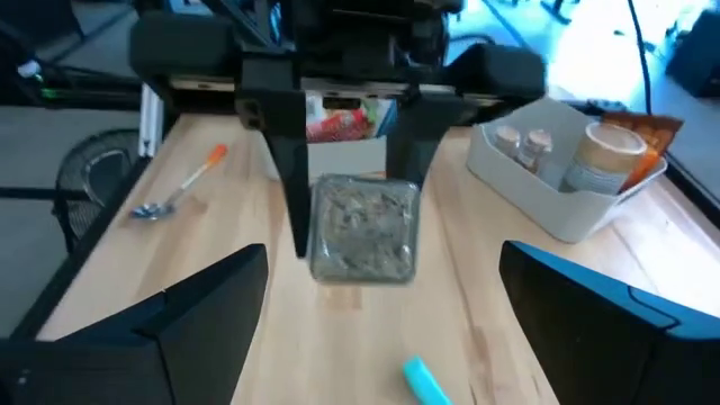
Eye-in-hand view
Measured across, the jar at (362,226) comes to 4.2 cm.
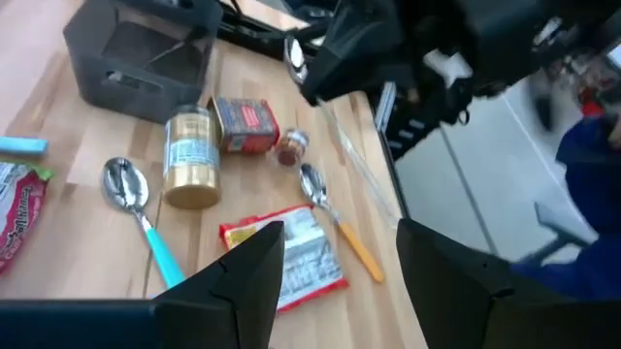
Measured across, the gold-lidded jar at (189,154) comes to 5.6 cm.
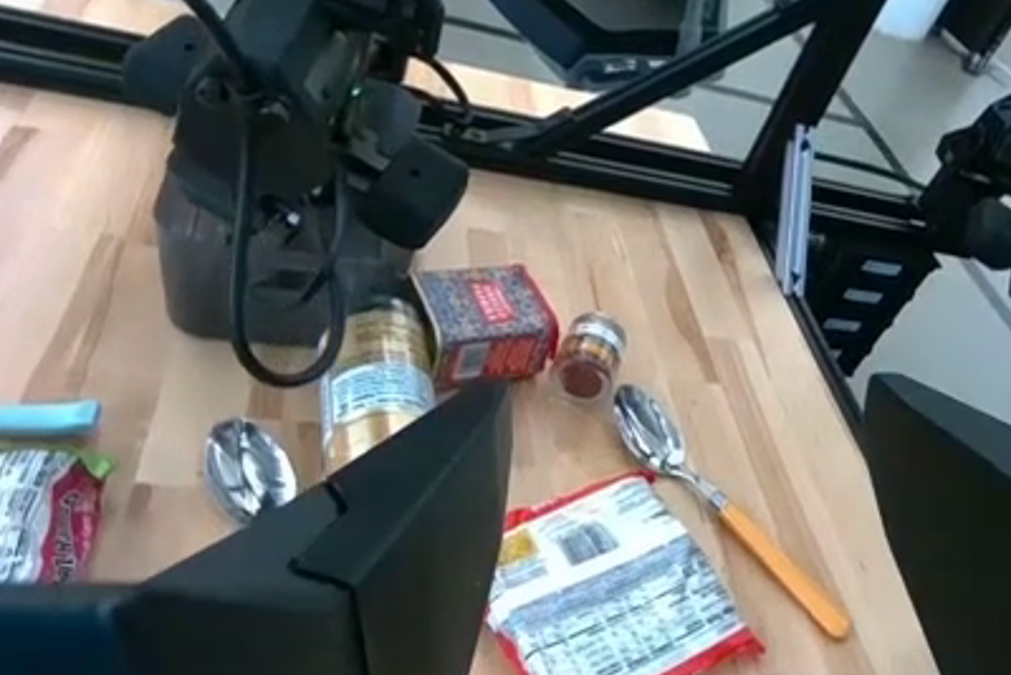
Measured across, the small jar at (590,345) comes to 4.2 cm.
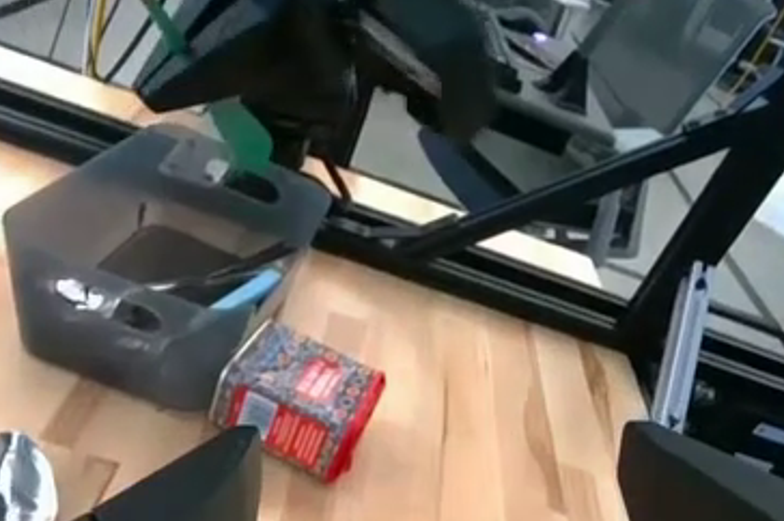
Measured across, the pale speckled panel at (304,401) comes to 8.2 cm.
